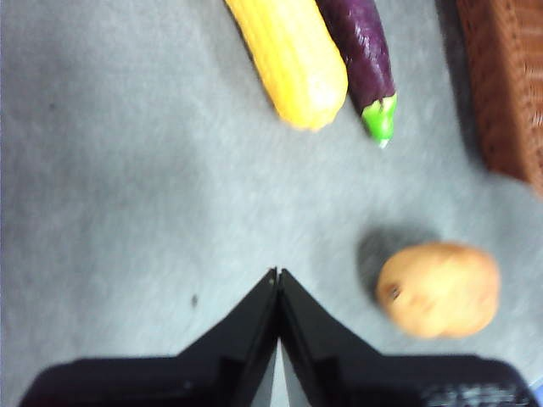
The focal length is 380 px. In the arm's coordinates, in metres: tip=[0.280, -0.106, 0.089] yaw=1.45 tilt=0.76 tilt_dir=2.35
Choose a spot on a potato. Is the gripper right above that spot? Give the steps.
Potato: pixel (439, 288)
Spot straight below the gripper: (201, 283)
Error right in the picture ≈ 0.123 m
Error up in the picture ≈ -0.003 m
Picture right, in the arm's axes = (cos(yaw), sin(yaw)) = (cos(1.45), sin(1.45)) = (0.121, 0.993)
Picture up, in the arm's axes = (-sin(yaw), cos(yaw)) = (-0.993, 0.121)
Move = error right × picture right + error up × picture up = 0.123 × (0.121, 0.993) + (-0.003) × (-0.993, 0.121) = (0.018, 0.122) m
Goal = tip + move = (0.280, -0.106) + (0.018, 0.122) = (0.298, 0.016) m
Distance to move = √(0.018² + 0.122²) = 0.123 m
Lined up (within 0.02 m)? 0.123 ≥ 0.02, so no
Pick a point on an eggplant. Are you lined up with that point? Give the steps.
Eggplant: pixel (361, 51)
Spot straight below the gripper: (201, 283)
Error right in the picture ≈ 0.087 m
Error up in the picture ≈ 0.143 m
Picture right, in the arm's axes = (cos(yaw), sin(yaw)) = (cos(1.45), sin(1.45)) = (0.121, 0.993)
Picture up, in the arm's axes = (-sin(yaw), cos(yaw)) = (-0.993, 0.121)
Move = error right × picture right + error up × picture up = 0.087 × (0.121, 0.993) + 0.143 × (-0.993, 0.121) = (-0.131, 0.104) m
Goal = tip + move = (0.280, -0.106) + (-0.131, 0.104) = (0.149, -0.002) m
Distance to move = √((-0.131)² + 0.104²) = 0.167 m
Lined up (within 0.02 m)? 0.167 ≥ 0.02, so no
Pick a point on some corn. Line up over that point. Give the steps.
Corn: pixel (288, 59)
Spot straight below the gripper: (201, 283)
Error right in the picture ≈ 0.032 m
Error up in the picture ≈ 0.118 m
Picture right, in the arm's axes = (cos(yaw), sin(yaw)) = (cos(1.45), sin(1.45)) = (0.121, 0.993)
Picture up, in the arm's axes = (-sin(yaw), cos(yaw)) = (-0.993, 0.121)
Move = error right × picture right + error up × picture up = 0.032 × (0.121, 0.993) + 0.118 × (-0.993, 0.121) = (-0.113, 0.046) m
Goal = tip + move = (0.280, -0.106) + (-0.113, 0.046) = (0.167, -0.060) m
Distance to move = √((-0.113)² + 0.046²) = 0.122 m
Lined up before moving (within 0.02 m)? 0.122 ≥ 0.02, so no
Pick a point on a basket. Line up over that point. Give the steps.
Basket: pixel (505, 85)
Spot straight below the gripper: (201, 283)
Error right in the picture ≈ 0.230 m
Error up in the picture ≈ 0.154 m
Picture right, in the arm's axes = (cos(yaw), sin(yaw)) = (cos(1.45), sin(1.45)) = (0.121, 0.993)
Picture up, in the arm's axes = (-sin(yaw), cos(yaw)) = (-0.993, 0.121)
Move = error right × picture right + error up × picture up = 0.230 × (0.121, 0.993) + 0.154 × (-0.993, 0.121) = (-0.125, 0.247) m
Goal = tip + move = (0.280, -0.106) + (-0.125, 0.247) = (0.155, 0.141) m
Distance to move = √((-0.125)² + 0.247²) = 0.277 m
Lined up before moving (within 0.02 m)? 0.277 ≥ 0.02, so no
